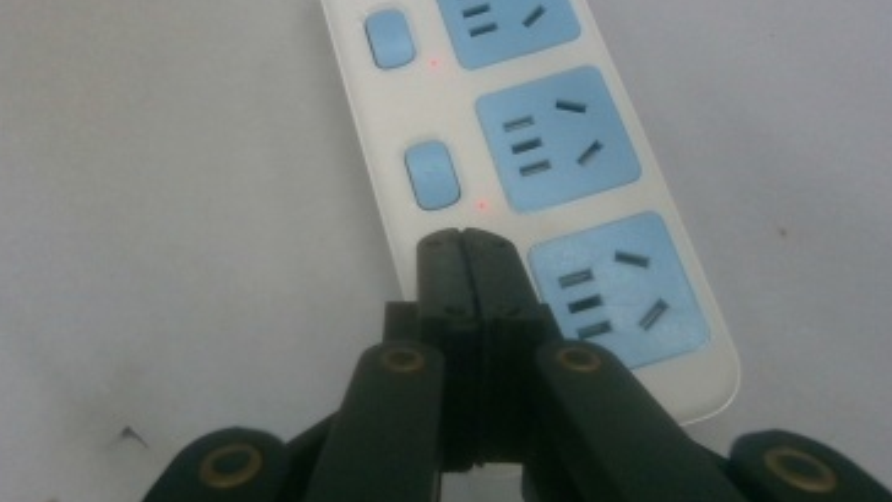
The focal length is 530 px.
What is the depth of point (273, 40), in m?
0.179
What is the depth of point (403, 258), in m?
0.130
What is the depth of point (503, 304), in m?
0.079
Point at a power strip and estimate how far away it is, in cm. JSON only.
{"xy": [506, 143], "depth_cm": 13.4}
